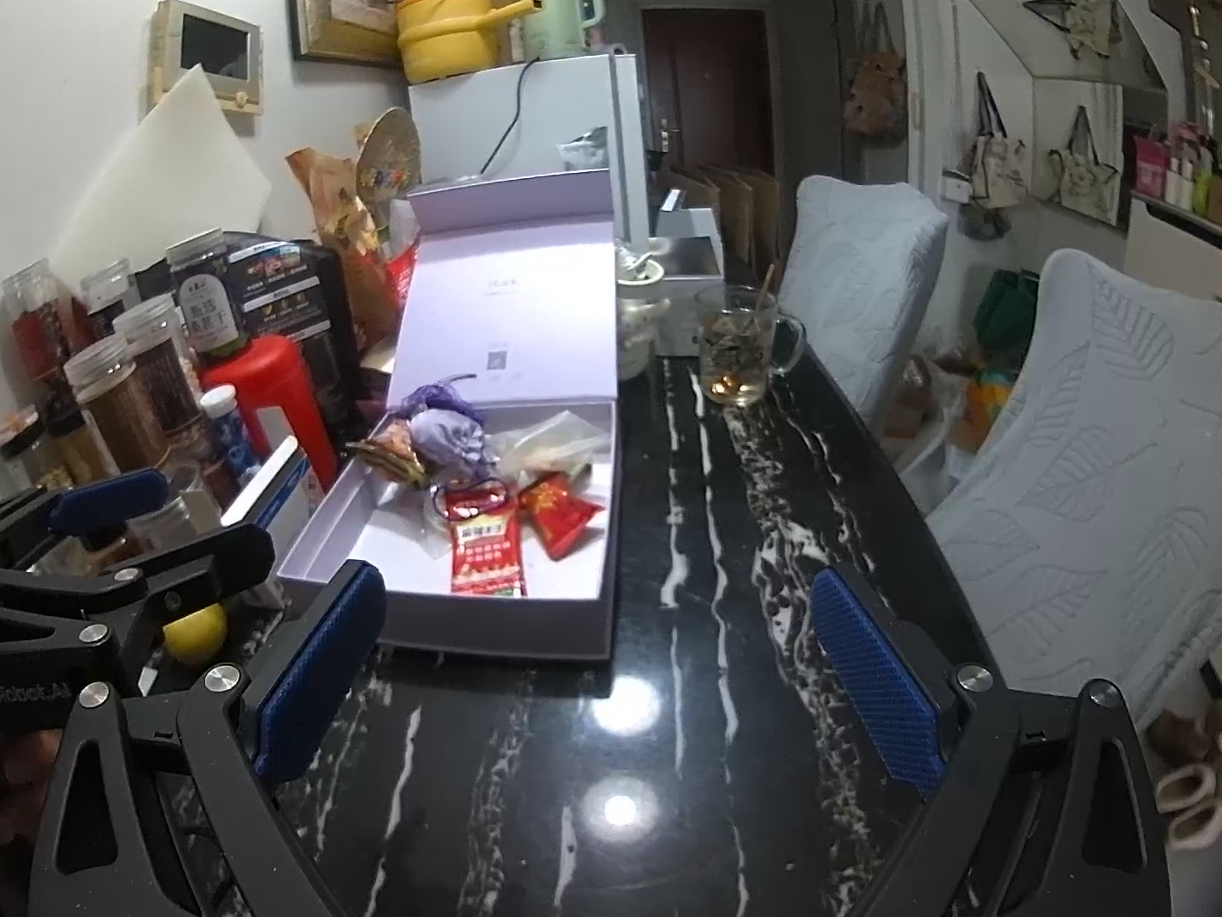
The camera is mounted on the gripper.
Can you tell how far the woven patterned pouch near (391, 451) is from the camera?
Close to 40.8cm.
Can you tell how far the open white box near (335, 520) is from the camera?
Close to 37.7cm.
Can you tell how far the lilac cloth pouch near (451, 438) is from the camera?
Close to 40.0cm.
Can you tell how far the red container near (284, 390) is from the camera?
Close to 40.3cm.
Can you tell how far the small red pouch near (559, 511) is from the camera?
Close to 38.8cm.
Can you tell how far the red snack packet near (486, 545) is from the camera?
Close to 37.0cm.
